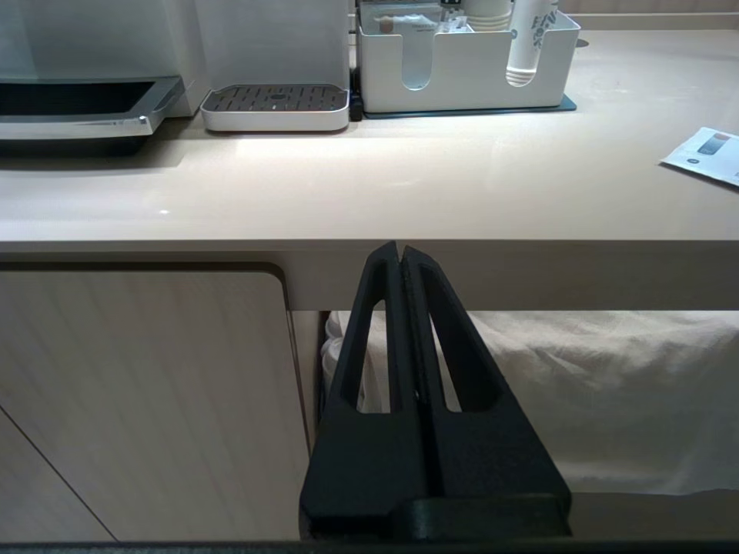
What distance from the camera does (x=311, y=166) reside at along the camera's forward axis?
0.576m

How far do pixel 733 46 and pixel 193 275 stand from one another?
1.010m

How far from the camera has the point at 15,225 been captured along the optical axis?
1.605 ft

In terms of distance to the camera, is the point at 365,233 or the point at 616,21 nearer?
the point at 365,233

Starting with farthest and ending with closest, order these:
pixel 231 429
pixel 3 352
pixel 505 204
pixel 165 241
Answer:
pixel 231 429, pixel 3 352, pixel 505 204, pixel 165 241

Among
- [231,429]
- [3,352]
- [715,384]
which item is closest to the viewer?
[3,352]

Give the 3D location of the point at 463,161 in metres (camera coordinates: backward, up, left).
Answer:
(-0.586, 0.133, -0.109)

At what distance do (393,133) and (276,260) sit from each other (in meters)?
0.255

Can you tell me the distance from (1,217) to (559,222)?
22.08 inches

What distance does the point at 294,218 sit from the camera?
1.632ft

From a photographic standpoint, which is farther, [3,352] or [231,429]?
[231,429]

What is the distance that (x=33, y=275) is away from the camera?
48.8 centimetres

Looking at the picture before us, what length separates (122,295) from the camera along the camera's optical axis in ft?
1.656

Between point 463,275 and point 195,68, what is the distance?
444 mm

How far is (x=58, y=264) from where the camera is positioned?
49.2 cm

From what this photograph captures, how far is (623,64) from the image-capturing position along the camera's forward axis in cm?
84.3

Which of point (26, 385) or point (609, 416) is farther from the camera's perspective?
point (609, 416)

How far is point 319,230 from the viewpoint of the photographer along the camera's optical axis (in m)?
0.484

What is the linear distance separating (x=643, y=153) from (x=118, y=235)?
1.938ft

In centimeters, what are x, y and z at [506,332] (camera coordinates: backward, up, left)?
(-80.8, -8.8, -21.9)

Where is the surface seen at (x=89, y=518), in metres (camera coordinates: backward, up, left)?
(-0.890, -0.443, 0.512)

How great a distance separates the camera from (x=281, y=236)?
18.65 inches

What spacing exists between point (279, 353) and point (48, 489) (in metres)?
0.569
